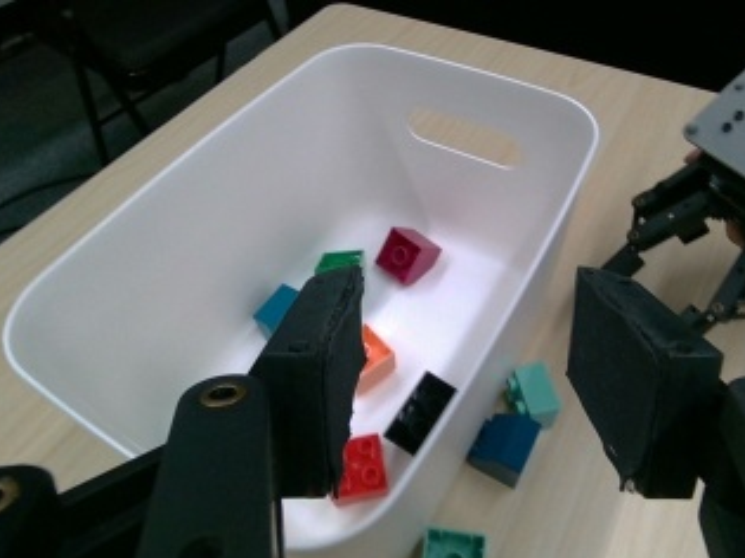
Test: the maroon brick at (407, 254) width greater than 3.4 in? Answer yes or no.
no
Tell me the distance from the camera to the black brick at (422, 410). Roughly is fine.
Roughly 12 in from the viewpoint.
Do you think the red brick at (360, 466) or the maroon brick at (407, 254) is closer to the camera?
Going with the red brick.
